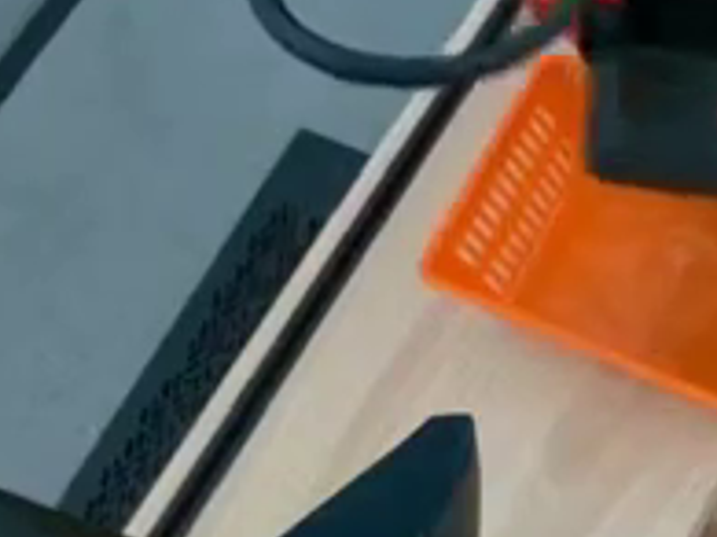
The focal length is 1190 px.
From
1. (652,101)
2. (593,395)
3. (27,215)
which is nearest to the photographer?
(652,101)

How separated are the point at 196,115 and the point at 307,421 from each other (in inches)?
54.94

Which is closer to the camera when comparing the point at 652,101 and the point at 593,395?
the point at 652,101

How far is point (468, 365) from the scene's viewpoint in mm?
519

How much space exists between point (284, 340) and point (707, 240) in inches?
8.34

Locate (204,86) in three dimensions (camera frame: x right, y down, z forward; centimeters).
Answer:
(-23.3, -28.4, 190.5)

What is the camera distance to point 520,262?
0.523 m

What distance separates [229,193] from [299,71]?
21.6 centimetres

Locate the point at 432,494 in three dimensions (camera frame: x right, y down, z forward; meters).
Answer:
(0.006, 0.016, 0.086)

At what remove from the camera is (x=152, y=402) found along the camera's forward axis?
96.9 centimetres

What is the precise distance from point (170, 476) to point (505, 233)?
0.681 ft

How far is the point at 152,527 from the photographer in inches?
22.46

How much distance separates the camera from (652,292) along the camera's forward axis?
49.7 centimetres

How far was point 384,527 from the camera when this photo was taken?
8.1cm

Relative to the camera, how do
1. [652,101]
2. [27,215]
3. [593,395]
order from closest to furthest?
[652,101], [593,395], [27,215]

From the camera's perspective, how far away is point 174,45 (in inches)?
77.49

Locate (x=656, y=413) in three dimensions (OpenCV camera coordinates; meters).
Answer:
(0.122, 0.059, 0.474)

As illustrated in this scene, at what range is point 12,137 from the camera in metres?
2.030

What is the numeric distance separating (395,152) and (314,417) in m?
0.151

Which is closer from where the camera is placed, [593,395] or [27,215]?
[593,395]

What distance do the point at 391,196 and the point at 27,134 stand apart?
1534 mm

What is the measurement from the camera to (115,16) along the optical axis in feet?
6.742
